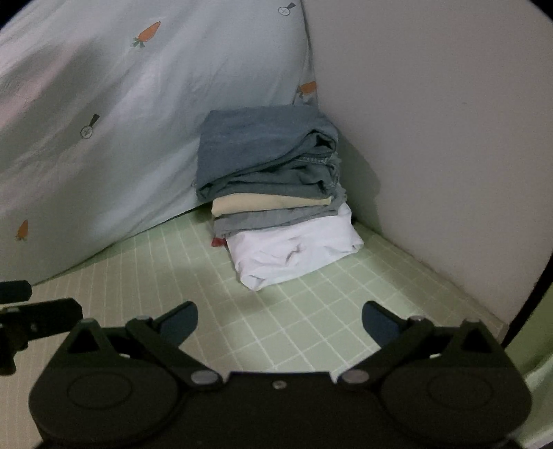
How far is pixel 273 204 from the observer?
1.290ft

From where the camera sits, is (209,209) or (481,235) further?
(209,209)

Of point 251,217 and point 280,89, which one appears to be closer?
point 251,217

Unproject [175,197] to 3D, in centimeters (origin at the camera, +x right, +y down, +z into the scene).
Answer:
(-24.8, -10.0, 55.9)

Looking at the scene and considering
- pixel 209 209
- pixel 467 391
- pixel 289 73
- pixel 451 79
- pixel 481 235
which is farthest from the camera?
pixel 209 209

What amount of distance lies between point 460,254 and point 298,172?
0.281 meters

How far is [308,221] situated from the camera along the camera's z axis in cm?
39.9

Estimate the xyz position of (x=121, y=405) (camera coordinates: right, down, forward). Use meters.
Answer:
(-0.034, 0.036, 0.038)

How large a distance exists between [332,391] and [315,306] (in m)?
0.297

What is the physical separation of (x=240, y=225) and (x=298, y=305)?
15.4 cm

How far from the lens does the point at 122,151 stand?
16.28 inches

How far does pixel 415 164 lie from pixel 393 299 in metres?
0.209

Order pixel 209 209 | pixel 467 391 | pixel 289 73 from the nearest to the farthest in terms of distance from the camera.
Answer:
pixel 467 391
pixel 289 73
pixel 209 209

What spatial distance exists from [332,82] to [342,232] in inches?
12.09

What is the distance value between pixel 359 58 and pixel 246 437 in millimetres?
485

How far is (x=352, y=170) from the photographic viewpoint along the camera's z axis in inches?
19.41

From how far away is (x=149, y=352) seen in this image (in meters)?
0.063

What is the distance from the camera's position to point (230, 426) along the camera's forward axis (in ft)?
0.130

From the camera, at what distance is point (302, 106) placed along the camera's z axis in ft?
1.499

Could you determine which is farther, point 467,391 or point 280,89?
point 280,89

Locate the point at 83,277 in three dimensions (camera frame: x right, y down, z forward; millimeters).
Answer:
(-409, 79, 409)

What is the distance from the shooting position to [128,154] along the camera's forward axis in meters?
0.427

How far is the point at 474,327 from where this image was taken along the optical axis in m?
0.067
